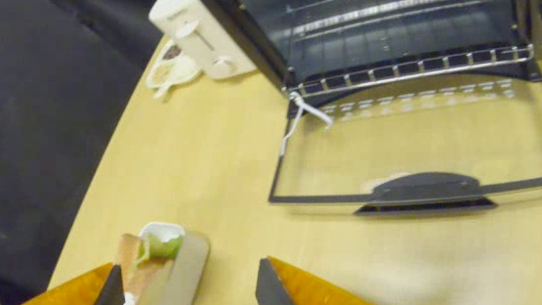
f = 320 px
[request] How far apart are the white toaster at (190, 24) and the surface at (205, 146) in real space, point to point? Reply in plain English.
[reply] The segment joining the white toaster at (190, 24) and the surface at (205, 146) has a length of 7.1 inches.
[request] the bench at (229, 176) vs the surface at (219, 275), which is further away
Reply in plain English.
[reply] Looking at the bench at (229, 176) and the surface at (219, 275), the one further back is the bench at (229, 176).
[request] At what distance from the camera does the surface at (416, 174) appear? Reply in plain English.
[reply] From the lens, the surface at (416, 174) is about 10.6 inches away.
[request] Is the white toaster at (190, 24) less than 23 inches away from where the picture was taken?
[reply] yes
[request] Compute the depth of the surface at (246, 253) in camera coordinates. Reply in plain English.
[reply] The depth at the surface at (246, 253) is 12.3 inches.
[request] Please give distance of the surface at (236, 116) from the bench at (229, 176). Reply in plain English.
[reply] In the real scene, the surface at (236, 116) and the bench at (229, 176) are separated by 3.8 inches, point to point.
